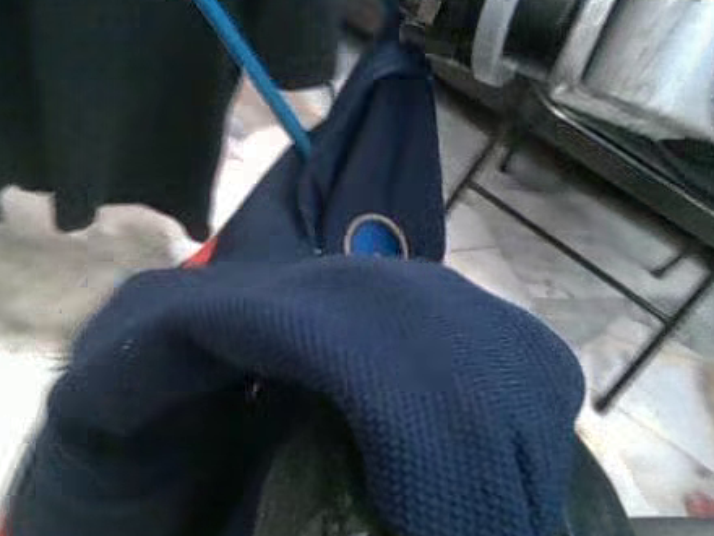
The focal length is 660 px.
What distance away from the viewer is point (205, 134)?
83.9 centimetres

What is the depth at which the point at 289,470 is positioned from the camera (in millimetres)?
66

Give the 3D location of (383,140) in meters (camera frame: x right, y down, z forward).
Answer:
(0.011, -0.052, 0.269)

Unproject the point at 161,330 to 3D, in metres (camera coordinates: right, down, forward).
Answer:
(-0.024, 0.008, 0.082)

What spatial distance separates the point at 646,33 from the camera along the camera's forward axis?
252mm

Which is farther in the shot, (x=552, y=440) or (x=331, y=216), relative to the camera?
(x=331, y=216)

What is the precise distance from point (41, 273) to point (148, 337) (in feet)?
3.248

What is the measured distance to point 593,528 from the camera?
61 mm

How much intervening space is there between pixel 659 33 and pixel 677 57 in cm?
1.2

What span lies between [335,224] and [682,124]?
141mm

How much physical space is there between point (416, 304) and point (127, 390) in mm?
44

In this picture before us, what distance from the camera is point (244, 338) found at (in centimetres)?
7.4

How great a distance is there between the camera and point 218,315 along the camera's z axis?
0.076 meters

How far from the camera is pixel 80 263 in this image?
99.8cm

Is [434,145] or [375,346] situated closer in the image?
[375,346]

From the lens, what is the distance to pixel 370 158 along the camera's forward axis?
0.882 ft
